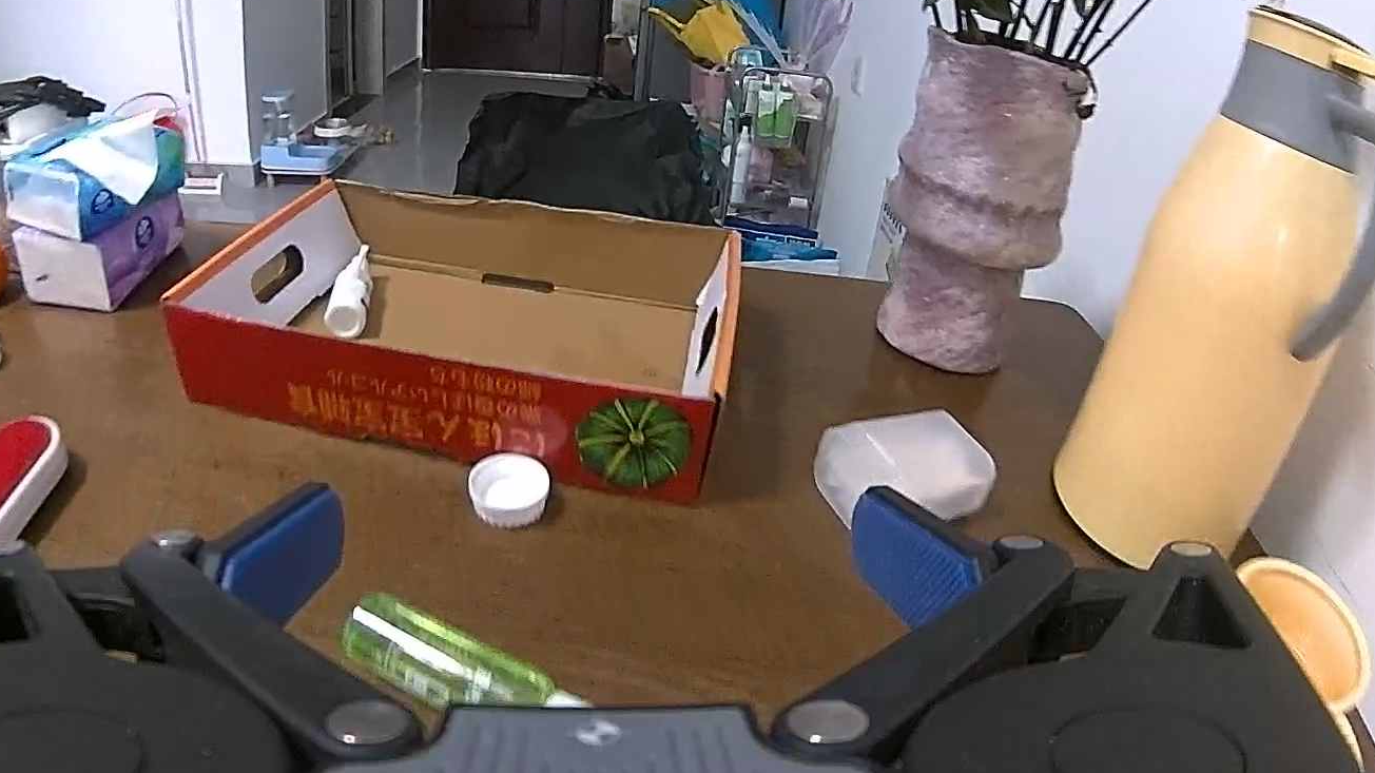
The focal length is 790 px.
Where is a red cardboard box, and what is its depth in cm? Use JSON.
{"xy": [430, 390], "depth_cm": 41.2}
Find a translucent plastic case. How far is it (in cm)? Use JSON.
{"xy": [905, 464], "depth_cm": 39.3}
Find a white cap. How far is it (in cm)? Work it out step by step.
Location: (506, 490)
Opposite edges: (466, 490), (552, 490)
Apparent size = 552 - 466 = 86 px
Actual size ≈ 4.4 cm
Distance = focal length × actual size / apparent size = 790 × 4.4 / 86 = 40.4 cm
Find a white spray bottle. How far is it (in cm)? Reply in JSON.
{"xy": [348, 295], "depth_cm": 54.3}
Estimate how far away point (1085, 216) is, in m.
0.80
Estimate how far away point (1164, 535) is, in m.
0.35
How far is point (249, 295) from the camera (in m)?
0.50
